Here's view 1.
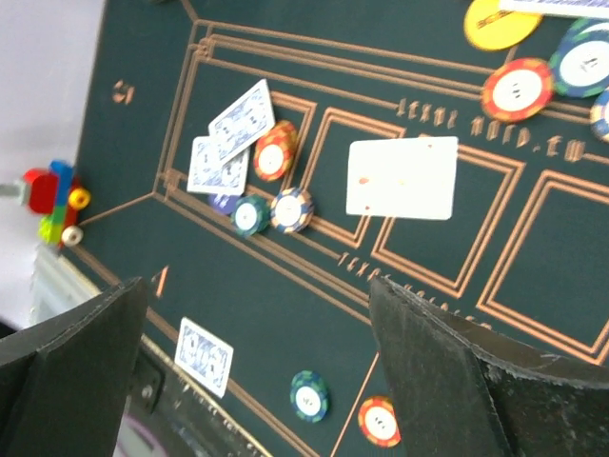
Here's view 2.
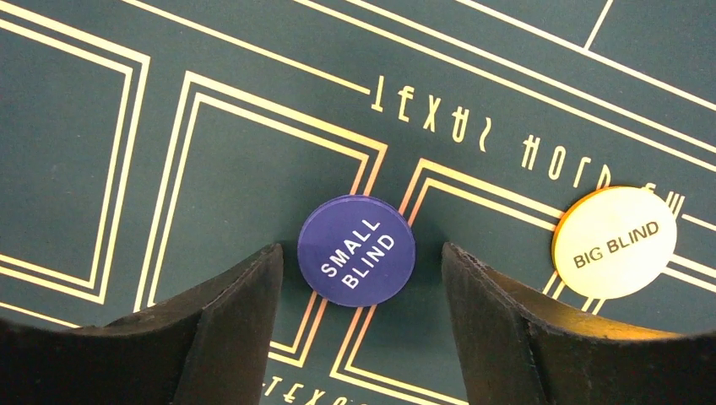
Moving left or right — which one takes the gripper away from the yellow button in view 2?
left
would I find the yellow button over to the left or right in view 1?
right
